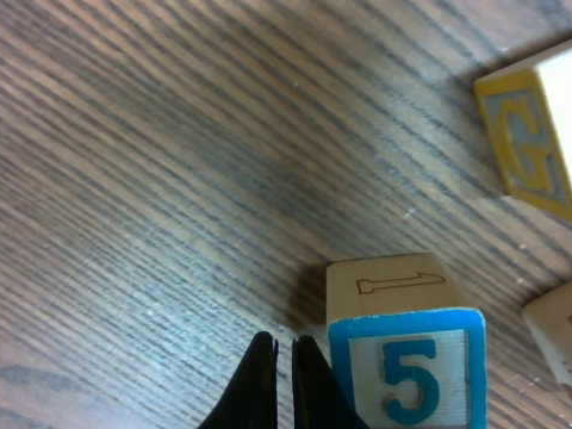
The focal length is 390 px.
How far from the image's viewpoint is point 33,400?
0.409 feet

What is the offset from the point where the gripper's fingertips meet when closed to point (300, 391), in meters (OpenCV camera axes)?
(0.001, -0.001, -0.022)

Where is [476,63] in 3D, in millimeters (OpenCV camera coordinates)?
(45, -36, 89)

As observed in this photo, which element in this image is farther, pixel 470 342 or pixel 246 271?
pixel 246 271

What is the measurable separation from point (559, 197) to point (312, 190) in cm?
5.3

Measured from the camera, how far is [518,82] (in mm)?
69

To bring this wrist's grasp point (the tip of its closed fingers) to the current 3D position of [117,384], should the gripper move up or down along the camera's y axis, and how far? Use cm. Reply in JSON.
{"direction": "down", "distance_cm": 1.8}

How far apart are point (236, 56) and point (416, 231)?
0.063m

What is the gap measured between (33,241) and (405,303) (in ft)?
0.335

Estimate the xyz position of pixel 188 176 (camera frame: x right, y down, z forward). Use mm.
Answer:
(-25, -10, 102)

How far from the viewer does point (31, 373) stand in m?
0.122

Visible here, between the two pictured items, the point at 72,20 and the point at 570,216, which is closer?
the point at 570,216

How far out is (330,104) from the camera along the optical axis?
0.310ft

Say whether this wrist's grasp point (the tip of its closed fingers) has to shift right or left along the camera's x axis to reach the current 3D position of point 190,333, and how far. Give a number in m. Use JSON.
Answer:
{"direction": "left", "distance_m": 0.030}

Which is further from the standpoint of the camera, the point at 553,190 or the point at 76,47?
the point at 76,47

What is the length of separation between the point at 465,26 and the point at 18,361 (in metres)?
0.157

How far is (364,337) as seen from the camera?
7.4 cm

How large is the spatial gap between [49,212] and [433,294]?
0.102 metres

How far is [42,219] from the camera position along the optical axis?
0.109 m

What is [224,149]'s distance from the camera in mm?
100

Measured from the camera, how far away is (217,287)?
10.9 cm

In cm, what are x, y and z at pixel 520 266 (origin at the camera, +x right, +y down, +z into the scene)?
(6.1, 1.4, 9.9)

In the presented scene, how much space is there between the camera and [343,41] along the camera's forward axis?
0.091 m

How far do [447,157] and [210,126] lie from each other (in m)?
0.060

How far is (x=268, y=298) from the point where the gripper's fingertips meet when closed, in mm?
19
